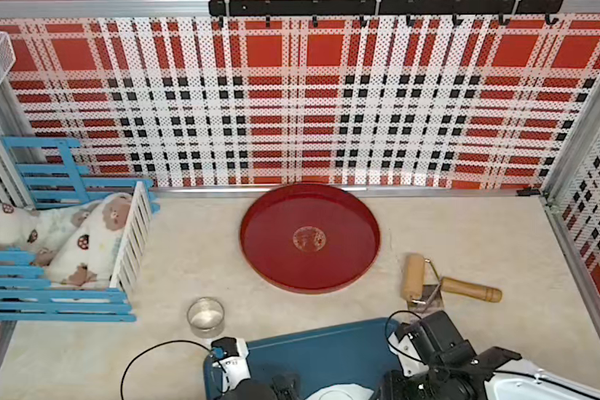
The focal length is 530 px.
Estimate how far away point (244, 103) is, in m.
1.118
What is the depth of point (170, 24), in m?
0.964
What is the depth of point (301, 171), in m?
1.274
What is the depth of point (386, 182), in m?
1.275
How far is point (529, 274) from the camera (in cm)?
108.8
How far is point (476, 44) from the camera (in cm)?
100.3
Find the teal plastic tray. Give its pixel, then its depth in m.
(210, 385), 0.934 m
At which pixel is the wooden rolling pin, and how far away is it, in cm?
(421, 283), 105.3 cm
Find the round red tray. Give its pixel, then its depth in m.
(318, 238), 1.143 m
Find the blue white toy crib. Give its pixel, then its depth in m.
(23, 235), 1.054 m
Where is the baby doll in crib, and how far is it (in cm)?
(76, 244), 105.8 cm
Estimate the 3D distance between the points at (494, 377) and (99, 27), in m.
0.868
